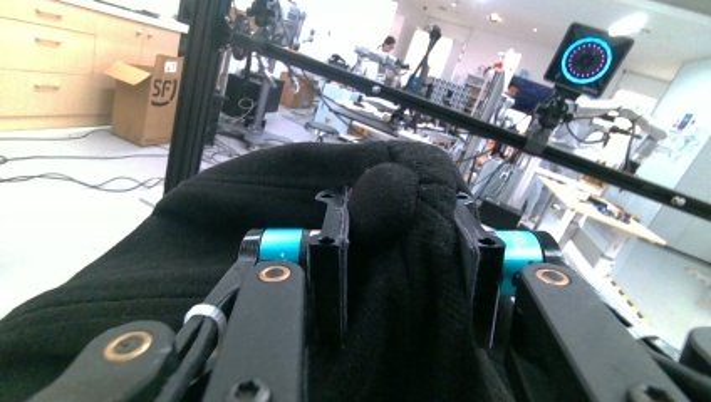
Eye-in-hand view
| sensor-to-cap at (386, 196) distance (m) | 0.10 |
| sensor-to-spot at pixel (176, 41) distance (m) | 2.85 |
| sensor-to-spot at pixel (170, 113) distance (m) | 2.64 |
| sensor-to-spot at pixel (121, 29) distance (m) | 2.43 |
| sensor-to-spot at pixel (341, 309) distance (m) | 0.09 |
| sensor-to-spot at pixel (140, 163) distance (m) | 2.28 |
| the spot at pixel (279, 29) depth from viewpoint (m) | 1.15 |
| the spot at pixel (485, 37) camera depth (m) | 5.29 |
